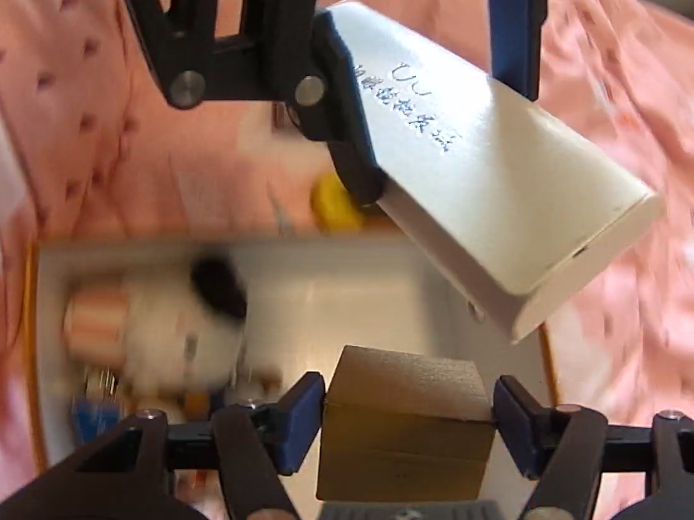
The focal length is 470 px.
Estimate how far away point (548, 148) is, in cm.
13.9
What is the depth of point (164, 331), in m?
0.251
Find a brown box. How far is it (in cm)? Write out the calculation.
Pixel: (406, 430)
Endpoints: (323, 421), (491, 443)
Span in the image = sqrt((491 - 323)^2 + (443 - 421)^2) = 169 px
True span ≈ 4.6 cm
Distance from the camera = focal length * true span / span in the image = 470 * 4.6 / 169 = 12.8 cm
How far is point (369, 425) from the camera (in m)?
0.122
